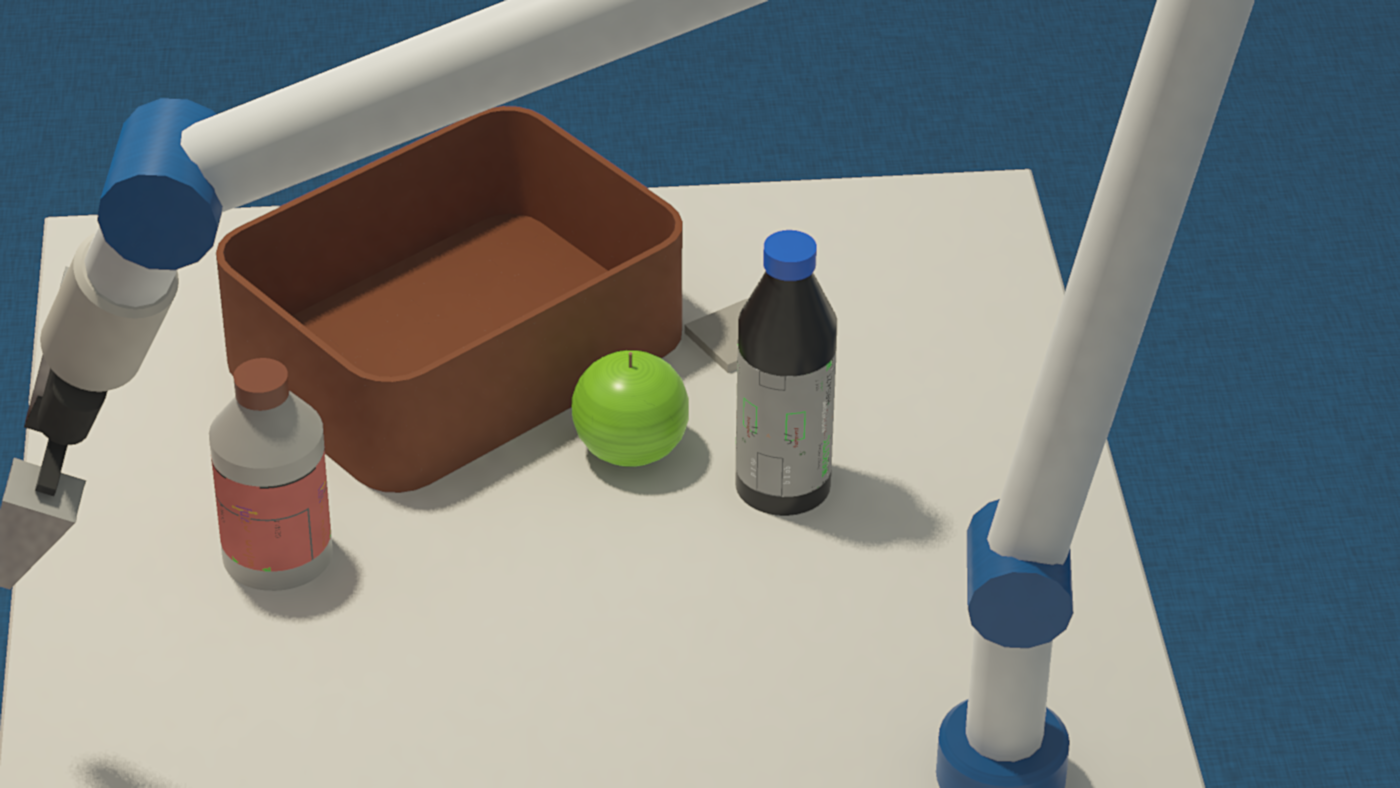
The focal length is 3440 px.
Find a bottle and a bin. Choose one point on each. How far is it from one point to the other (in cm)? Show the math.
Bottle: pixel (270, 482), depth ≈ 190.9 cm
Bin: pixel (447, 284), depth ≈ 217.5 cm
Offset across the image ≈ 14.2 cm
Depth offset = 217.5 - 190.9 = 26.6 cm
Straight-line distance = sqrt(offset across the image^2 + depth offset^2) = sqrt(14.2^2 + 26.6^2) = 30.2 cm
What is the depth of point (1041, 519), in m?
1.71
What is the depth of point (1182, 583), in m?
3.11
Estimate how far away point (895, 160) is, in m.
3.61
